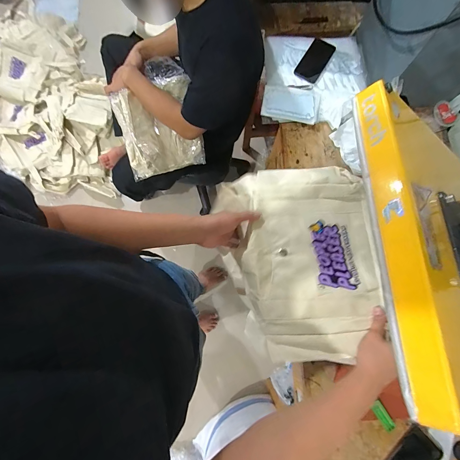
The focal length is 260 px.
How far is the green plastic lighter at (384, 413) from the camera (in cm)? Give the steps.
Edges: (374, 402), (392, 430)
Real span across the line of sight ≈ 7.6 cm
Apparent span = √((392 - 374)² + (430 - 402)²) = 33 px
Depth = focal length · real span / apparent span = 260 · 7.6 / 33 = 59.9 cm
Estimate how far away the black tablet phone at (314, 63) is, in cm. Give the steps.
Edges: (326, 42), (302, 79)
Real span across the line of sight ≈ 13.9 cm
Apparent span = √((326 - 302)² + (79 - 42)²) = 44 px
Depth = focal length · real span / apparent span = 260 · 13.9 / 44 = 82.1 cm
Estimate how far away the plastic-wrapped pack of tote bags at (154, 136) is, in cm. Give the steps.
Edges: (147, 61), (176, 170)
Real span across the line of sight ≈ 37.8 cm
Apparent span = √((176 - 147)² + (170 - 61)²) = 113 px
Depth = focal length · real span / apparent span = 260 · 37.8 / 113 = 87.0 cm
